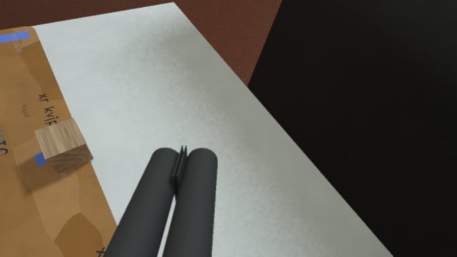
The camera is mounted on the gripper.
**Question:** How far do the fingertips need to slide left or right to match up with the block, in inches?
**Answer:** left 4.6

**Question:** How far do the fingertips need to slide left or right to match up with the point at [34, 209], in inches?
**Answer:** left 5.5

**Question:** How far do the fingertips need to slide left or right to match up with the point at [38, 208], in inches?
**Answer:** left 5.4

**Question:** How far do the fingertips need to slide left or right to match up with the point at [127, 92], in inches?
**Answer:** left 3.9

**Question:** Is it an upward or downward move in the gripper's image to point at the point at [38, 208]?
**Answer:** down

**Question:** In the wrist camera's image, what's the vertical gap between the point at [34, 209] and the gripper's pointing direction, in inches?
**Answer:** down 3.4

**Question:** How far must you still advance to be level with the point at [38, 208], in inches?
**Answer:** 2.1

